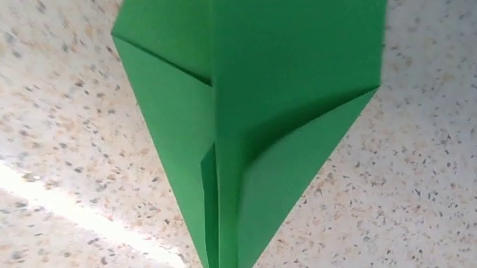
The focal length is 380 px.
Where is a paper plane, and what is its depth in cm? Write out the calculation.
Pixel: (256, 104)
Edge pixels: (135, 92), (357, 116)
Size in pixels = √((357 − 135)² + (116 − 92)²) = 223 px
Actual size ≈ 10.7 cm
Depth = focal length × actual size ÷ size in pixels = 380 × 10.7 ÷ 223 = 18.2 cm
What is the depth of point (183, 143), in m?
0.172
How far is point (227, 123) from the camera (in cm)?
17.1
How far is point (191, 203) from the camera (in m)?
0.179
